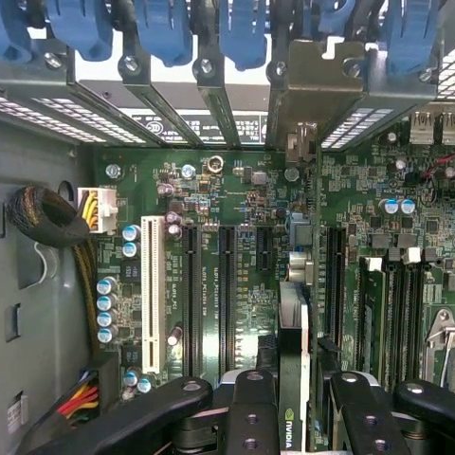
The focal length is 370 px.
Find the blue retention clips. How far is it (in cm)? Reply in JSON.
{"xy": [242, 32], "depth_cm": 8.8}
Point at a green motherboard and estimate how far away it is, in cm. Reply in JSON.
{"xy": [213, 181], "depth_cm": 20.7}
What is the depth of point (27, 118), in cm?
13.7
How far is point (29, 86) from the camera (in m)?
0.10
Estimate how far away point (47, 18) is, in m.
0.09
